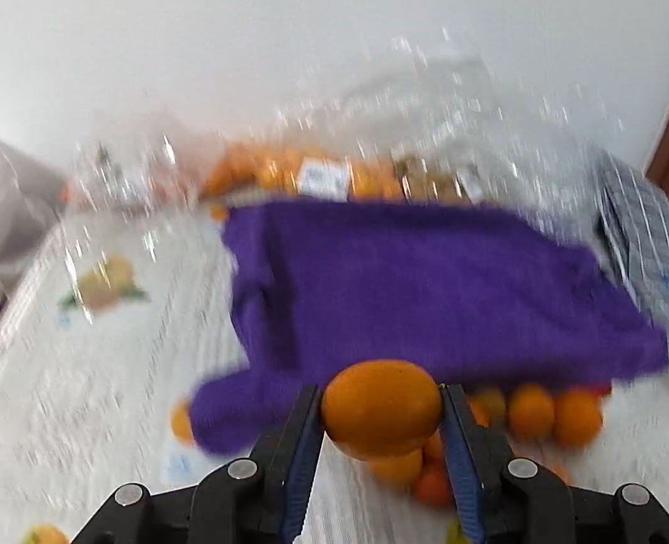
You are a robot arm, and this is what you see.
1. Figure out the depth difference between the surface at x=439, y=171 and the closer surface at x=612, y=440
(in cm)
23 cm.
2. I'd like to know the distance between the surface at x=612, y=440 and the surface at x=417, y=427. (in cm)
22 cm.
3. whats closer to the camera the surface at x=223, y=198 or the surface at x=417, y=427
The surface at x=417, y=427.
4. Is the surface at x=203, y=362 nearer the camera than the surface at x=251, y=23 is? Reply YES or NO.
YES.
5. Compute the depth of the surface at x=437, y=353 in camera coordinates. (in cm)
27 cm.
6. What distance separates the surface at x=203, y=362 from the surface at x=437, y=353? (in cm)
16 cm.
